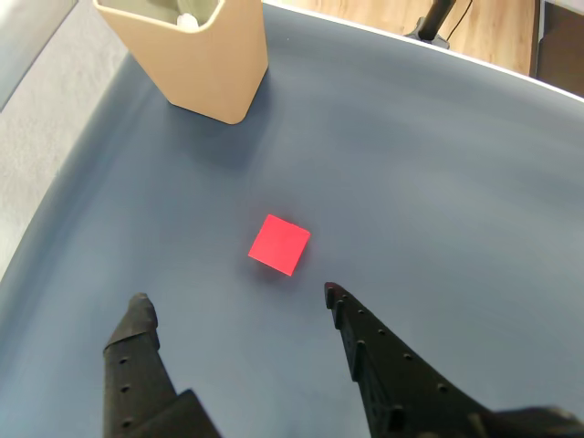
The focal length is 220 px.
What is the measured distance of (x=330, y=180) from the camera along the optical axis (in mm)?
227

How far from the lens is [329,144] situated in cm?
23.3

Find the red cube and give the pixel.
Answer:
(278, 243)

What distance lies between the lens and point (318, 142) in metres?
0.234

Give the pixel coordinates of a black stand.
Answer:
[437, 18]

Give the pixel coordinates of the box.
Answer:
(214, 65)

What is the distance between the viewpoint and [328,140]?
9.20 inches
